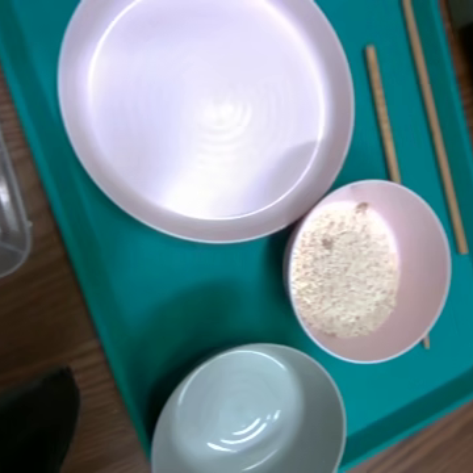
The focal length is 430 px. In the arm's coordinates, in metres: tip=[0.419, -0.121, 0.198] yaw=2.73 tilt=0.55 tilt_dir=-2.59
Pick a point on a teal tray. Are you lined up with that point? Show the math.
Teal tray: at (181, 304)
Going straight down, the gripper lands at: (181, 285)
Error right in the picture ~ 0.000 m
Error up in the picture ~ -0.013 m
Picture right, in the arm's axes = (cos(yaw), sin(yaw)) = (cos(2.73), sin(2.73)) = (-0.916, 0.400)
Picture up, in the arm's axes = (-sin(yaw), cos(yaw)) = (-0.400, -0.916)
Move = error right * picture right + error up * picture up = 0.000 * (-0.916, 0.400) + (-0.013) * (-0.400, -0.916) = (0.005, 0.012) m
New position = tip + move = (0.419, -0.121) + (0.005, 0.012) = (0.424, -0.109) m
Distance to move = sqrt(0.005**2 + 0.012**2) = 0.013 m
Lined up (within 0.02 m)? 0.013 < 0.02, so yes
